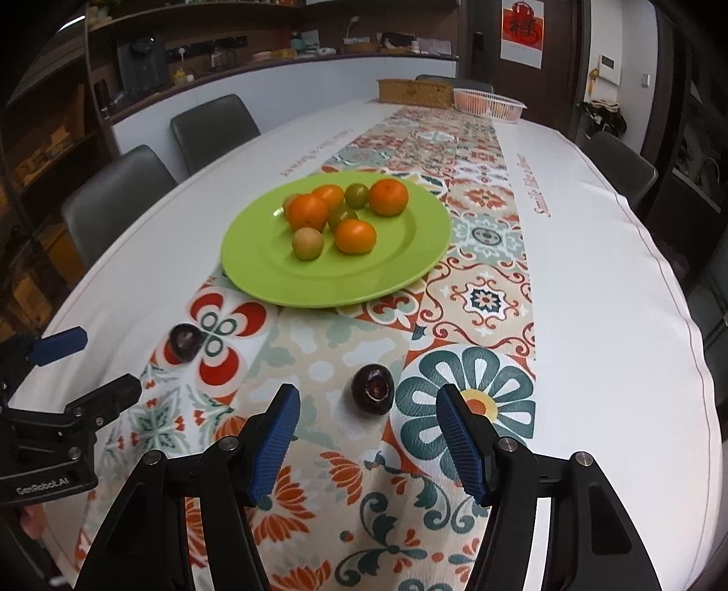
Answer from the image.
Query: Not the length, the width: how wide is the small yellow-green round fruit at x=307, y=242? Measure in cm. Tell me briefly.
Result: The small yellow-green round fruit at x=307, y=242 measures 2.7 cm across.
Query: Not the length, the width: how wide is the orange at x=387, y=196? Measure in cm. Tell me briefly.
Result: The orange at x=387, y=196 measures 3.9 cm across.
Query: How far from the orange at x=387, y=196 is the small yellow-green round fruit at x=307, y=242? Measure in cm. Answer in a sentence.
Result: distance from the small yellow-green round fruit at x=307, y=242 to the orange at x=387, y=196 is roughly 9.4 cm
